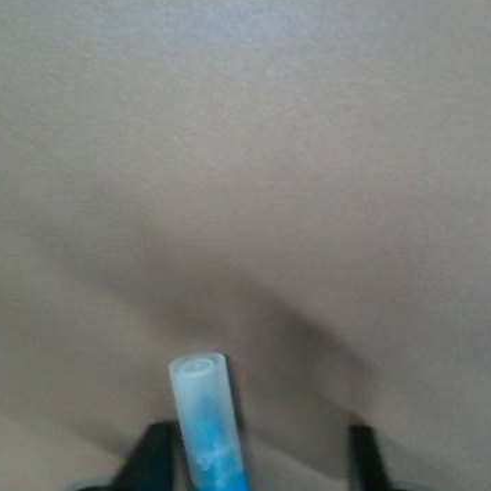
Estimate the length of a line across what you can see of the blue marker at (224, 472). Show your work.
True size ≈ 1.4 cm
Opposite edges: (193, 478), (243, 469)
Size in the image = √((243 − 193)² + (478 − 469)²) = 51 px
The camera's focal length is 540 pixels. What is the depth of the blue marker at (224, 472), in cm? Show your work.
Distance from the camera = focal length × true size / size in the image = 540 × 1.4 / 51 = 14.8 cm
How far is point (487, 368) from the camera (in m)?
0.150
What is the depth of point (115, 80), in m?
0.136
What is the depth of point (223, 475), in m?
0.149
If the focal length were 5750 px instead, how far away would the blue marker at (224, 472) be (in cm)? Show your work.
Distance from the camera = focal length × true size / size in the image = 5750 × 1.4 / 51 = 157.8 cm
